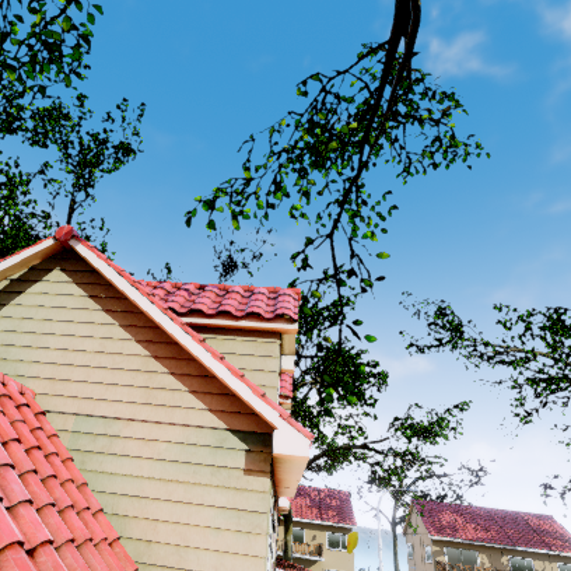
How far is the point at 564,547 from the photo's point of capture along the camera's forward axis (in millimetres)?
45266

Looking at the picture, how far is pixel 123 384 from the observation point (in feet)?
22.2

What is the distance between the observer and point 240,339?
301 inches

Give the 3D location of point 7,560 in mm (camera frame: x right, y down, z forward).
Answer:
(-2099, 2073, 3168)

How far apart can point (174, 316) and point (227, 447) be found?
2.16 m

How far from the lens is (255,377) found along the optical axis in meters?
7.36

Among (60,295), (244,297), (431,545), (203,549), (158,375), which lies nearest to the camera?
(203,549)

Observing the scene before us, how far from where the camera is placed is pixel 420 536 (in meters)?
48.7

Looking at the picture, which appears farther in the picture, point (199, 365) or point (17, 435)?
point (199, 365)

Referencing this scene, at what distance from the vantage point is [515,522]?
4871 centimetres

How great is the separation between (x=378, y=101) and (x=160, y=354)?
8.39 m

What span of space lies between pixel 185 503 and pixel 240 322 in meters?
2.87

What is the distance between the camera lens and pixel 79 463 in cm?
621

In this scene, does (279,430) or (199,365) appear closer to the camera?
(279,430)

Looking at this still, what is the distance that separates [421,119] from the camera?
15.3 m

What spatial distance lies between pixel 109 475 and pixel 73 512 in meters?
1.36

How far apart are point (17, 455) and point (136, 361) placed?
255cm

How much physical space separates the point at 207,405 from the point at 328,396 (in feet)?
13.6

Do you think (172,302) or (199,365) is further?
(172,302)

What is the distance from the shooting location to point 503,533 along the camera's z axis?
152 ft

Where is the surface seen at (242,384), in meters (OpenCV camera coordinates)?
(-0.67, 1.44, 6.55)

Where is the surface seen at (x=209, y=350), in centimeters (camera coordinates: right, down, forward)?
(-121, 100, 677)

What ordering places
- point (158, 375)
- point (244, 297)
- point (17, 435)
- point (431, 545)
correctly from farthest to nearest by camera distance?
point (431, 545) → point (244, 297) → point (158, 375) → point (17, 435)
